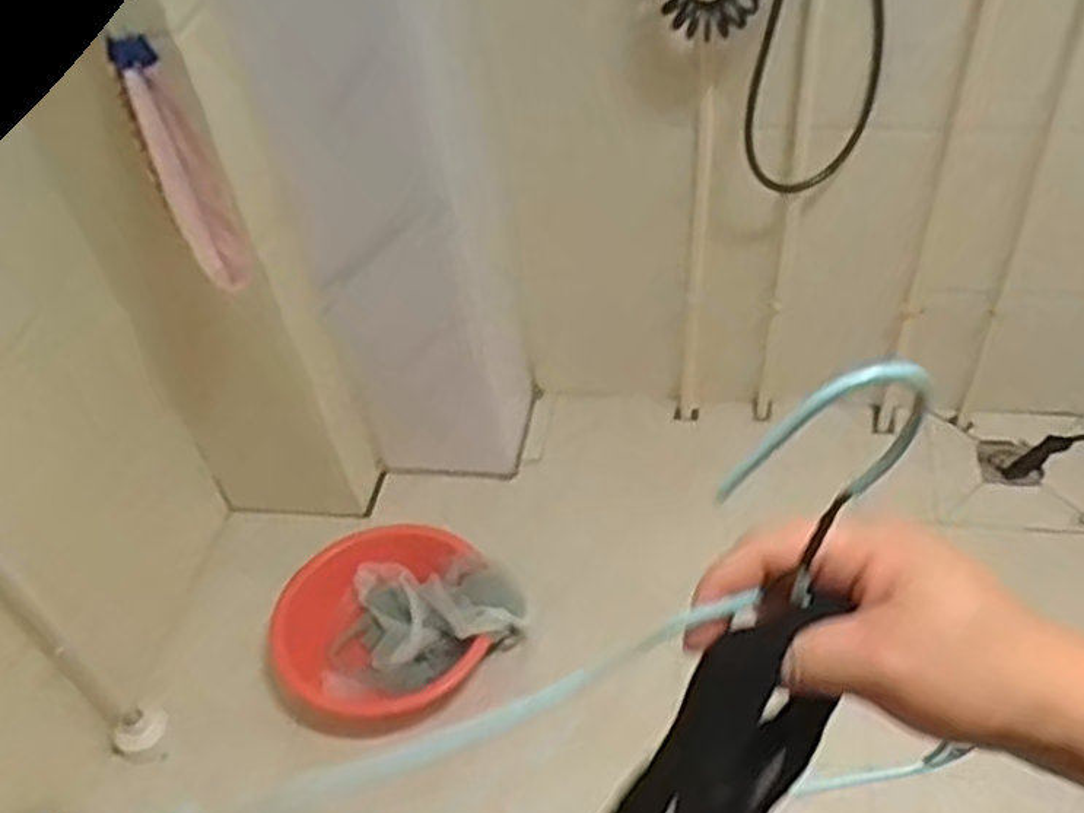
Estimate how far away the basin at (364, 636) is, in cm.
156.9
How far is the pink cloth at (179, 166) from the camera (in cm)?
122.5
